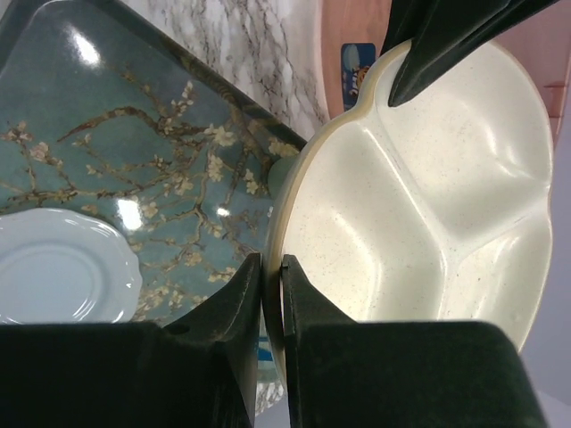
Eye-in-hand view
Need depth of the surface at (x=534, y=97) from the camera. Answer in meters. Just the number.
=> 0.194
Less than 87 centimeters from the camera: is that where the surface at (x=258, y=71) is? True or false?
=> True.
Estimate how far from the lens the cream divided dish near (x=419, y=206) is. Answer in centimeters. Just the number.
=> 20.1
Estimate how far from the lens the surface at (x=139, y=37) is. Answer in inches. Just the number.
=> 11.5
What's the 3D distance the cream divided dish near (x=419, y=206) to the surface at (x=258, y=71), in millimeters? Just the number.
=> 247
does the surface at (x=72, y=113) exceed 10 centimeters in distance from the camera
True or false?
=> True.
